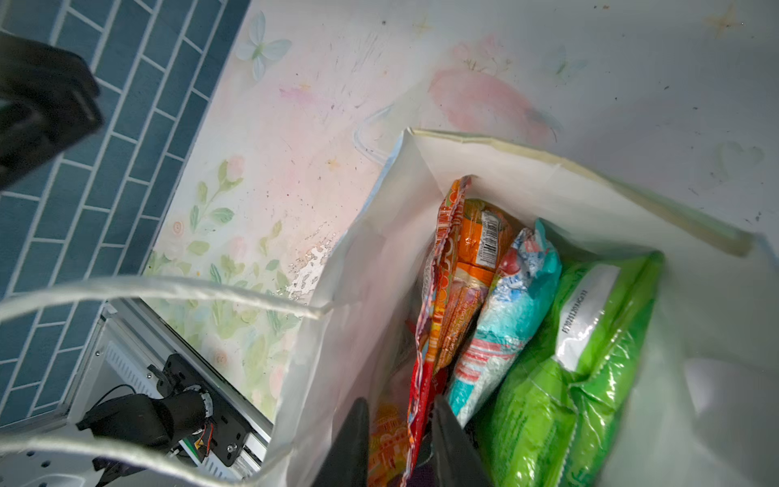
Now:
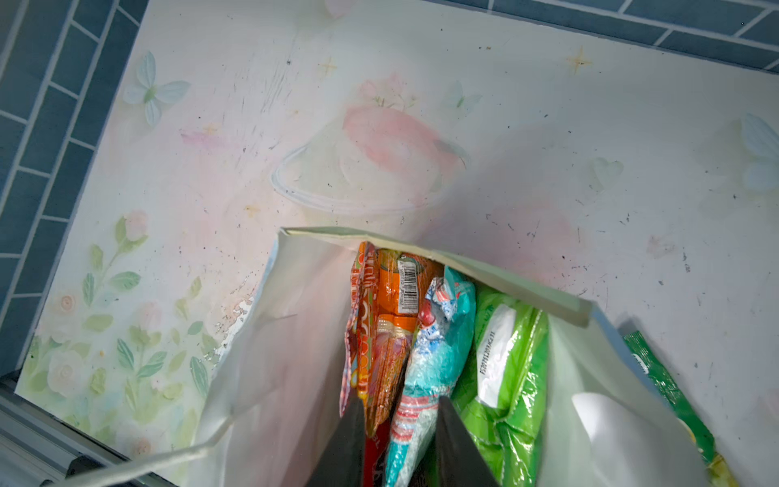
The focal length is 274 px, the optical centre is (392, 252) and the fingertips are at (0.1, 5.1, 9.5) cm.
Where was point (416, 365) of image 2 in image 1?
[492, 311]
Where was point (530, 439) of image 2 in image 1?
[609, 410]
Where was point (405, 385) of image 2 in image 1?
[477, 330]
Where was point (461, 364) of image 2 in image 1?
[537, 324]
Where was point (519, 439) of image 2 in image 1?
[595, 409]
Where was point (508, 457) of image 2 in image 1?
[580, 424]
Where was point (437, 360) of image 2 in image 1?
[516, 310]
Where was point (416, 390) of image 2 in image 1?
[489, 336]
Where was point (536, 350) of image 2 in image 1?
[635, 316]
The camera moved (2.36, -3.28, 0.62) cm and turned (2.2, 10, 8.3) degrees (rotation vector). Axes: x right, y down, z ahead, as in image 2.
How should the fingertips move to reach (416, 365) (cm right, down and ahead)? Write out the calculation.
Same point in image 1: (492, 311)
Lens distortion: small
Without the rotation = (492, 311) rotated by (-2.2, -10, -8.3) degrees = (449, 308)
Disparity in y = 308 - 365 = -57 px
Pixels from centre = 308 - 252 = 56 px
Depth = (focal length · move down - pixels from centre · move ahead) / disparity = (274 · (-3.28) - 56 · 0.62) / (-57) = (-898.72 - 34.72) / (-57) = -933.44 / (-57) = 16.4 cm
Right of the camera ≈ 1.4 cm
Down from the camera ≈ 6.3 cm
From the fingertips = (right, down, depth) - fingertips = (1.4, 6.3, 16.4) - (0.1, 5.1, 9.5) = (1.3, 1.2, 6.9) cm
Between the fingers? no
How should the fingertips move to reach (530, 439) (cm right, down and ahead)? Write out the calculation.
Same point in image 1: (609, 410)
Lens distortion: small
Without the rotation = (609, 410) rotated by (-2.2, -10, -8.3) degrees = (562, 378)
Disparity in y = 378 - 439 = -61 px
Pixels from centre = 378 - 252 = 126 px
Depth = (focal length · move down - pixels from centre · move ahead) / disparity = (274 · (-3.28) - 126 · 0.62) / (-61) = (-898.72 - 78.12) / (-61) = -976.84 / (-61) = 16.0 cm
Right of the camera ≈ 8.0 cm
Down from the camera ≈ 10.2 cm
From the fingertips = (right, down, depth) - fingertips = (8.0, 10.2, 16.0) - (0.1, 5.1, 9.5) = (7.9, 5.1, 6.5) cm
Between the fingers? no
